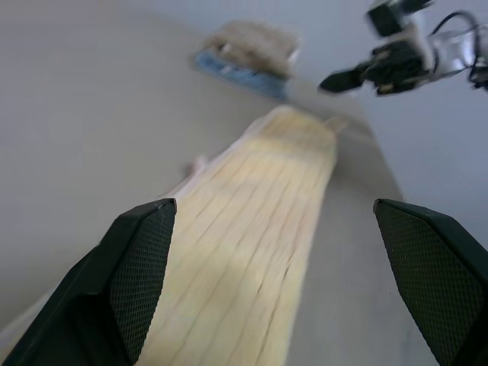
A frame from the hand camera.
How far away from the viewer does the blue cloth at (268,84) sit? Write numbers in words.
nineteen inches
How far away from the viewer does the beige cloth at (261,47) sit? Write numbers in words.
seventeen inches
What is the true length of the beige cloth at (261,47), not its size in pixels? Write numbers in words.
five inches
